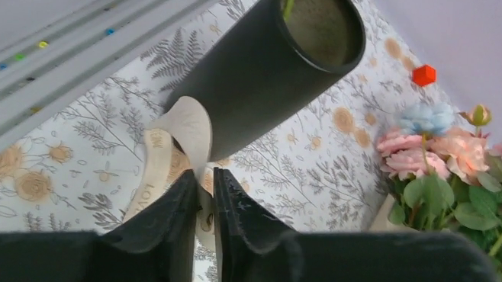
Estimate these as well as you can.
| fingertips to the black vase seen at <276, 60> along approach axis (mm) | 82 |
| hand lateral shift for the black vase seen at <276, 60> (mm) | right by 43 |
